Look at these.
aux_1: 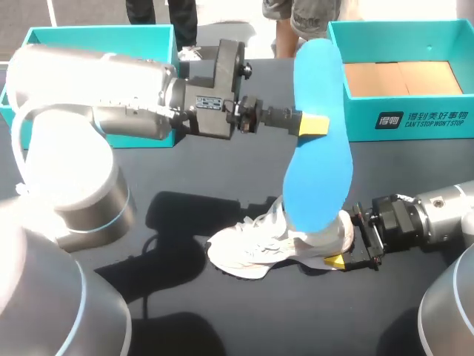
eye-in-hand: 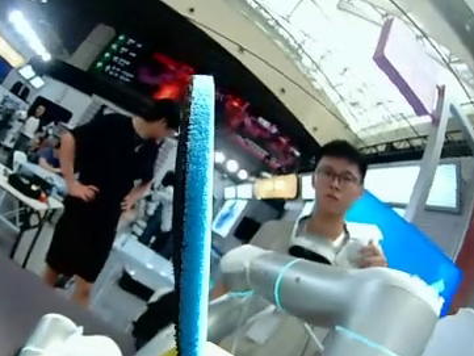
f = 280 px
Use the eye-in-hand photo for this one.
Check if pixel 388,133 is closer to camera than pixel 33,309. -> Nope.
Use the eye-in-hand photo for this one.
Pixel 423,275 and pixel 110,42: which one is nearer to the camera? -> pixel 423,275
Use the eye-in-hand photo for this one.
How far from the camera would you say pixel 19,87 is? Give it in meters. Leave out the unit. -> 4.80
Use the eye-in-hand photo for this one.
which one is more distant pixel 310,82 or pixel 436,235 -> pixel 310,82
